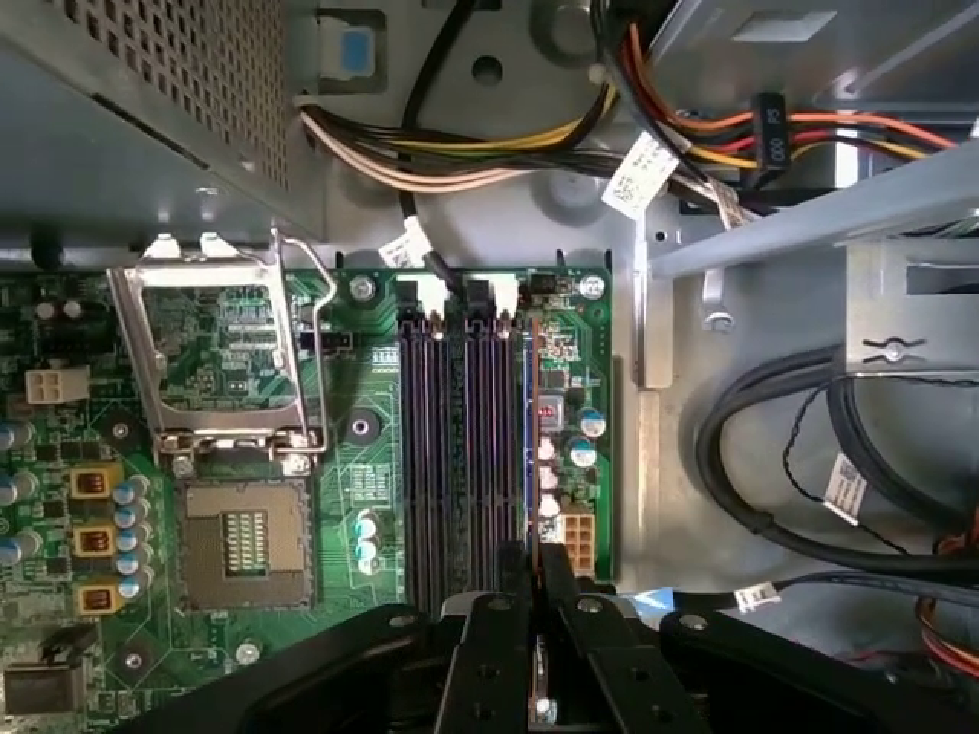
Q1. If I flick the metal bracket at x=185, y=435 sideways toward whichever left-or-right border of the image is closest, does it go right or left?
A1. left

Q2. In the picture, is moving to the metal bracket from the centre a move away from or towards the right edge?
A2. away from

